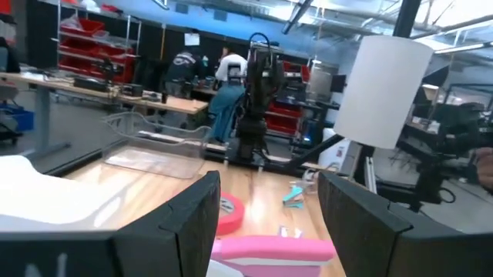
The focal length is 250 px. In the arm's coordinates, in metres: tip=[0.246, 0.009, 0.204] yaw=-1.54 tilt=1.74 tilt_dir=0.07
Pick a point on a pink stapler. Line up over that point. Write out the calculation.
Pink stapler: pixel (256, 256)
Going straight down, the gripper lands: below the image
Error right in the image ≈ 0.031 m
Error up in the image ≈ 0.174 m
Image right, in the arm's axes = (cos(yaw), sin(yaw)) = (cos(-1.54), sin(-1.54)) = (0.031, -1.000)
Image up, in the arm's axes = (-sin(yaw), cos(yaw)) = (1.000, 0.031)
Move = error right × image right + error up × image up = 0.031 × (0.031, -1.000) + 0.174 × (1.000, 0.031) = (0.175, -0.026) m
Goal = tip + move = (0.246, 0.009) + (0.175, -0.026) = (0.421, -0.017) m
Length of the move = √(0.175² + (-0.026)²) = 0.177 m
Lined up before the move (within 0.02 m)? 0.177 ≥ 0.02, so no
